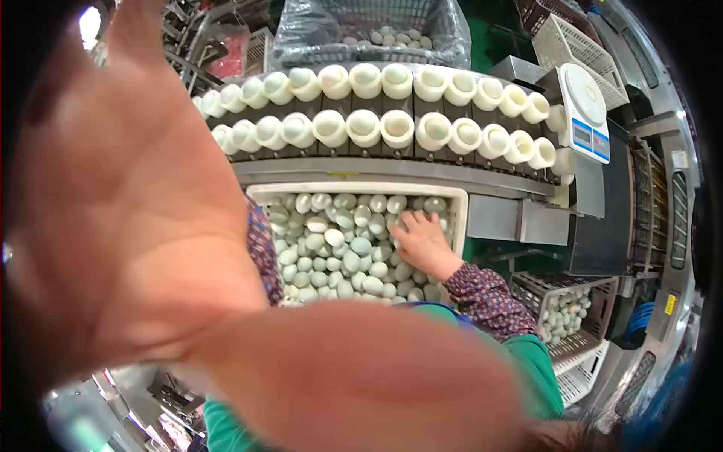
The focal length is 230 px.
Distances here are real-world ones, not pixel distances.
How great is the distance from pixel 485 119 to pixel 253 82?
50.1 cm

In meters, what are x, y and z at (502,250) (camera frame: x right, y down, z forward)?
(0.911, 0.071, 1.245)

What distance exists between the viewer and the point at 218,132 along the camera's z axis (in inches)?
16.11

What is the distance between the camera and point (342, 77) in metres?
0.365

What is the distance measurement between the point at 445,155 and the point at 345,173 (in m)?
0.209

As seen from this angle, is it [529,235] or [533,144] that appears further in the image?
[529,235]

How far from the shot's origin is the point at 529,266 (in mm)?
1497

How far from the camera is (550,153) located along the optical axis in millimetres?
333

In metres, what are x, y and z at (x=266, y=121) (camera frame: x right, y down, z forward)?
(-0.176, -0.228, 0.380)

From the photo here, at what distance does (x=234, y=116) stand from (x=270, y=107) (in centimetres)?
10.3

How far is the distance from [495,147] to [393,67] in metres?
0.240

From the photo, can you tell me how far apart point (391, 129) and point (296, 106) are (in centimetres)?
22.5

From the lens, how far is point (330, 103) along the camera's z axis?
42.4cm

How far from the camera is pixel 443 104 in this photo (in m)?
0.395

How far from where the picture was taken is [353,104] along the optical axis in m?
0.418

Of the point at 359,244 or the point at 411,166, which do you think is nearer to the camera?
the point at 411,166

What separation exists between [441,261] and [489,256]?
102.8 centimetres

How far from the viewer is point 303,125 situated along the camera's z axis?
383mm

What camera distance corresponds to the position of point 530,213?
412 millimetres

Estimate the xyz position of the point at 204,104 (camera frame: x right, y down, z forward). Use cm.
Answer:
(-37.0, -32.6, 39.4)
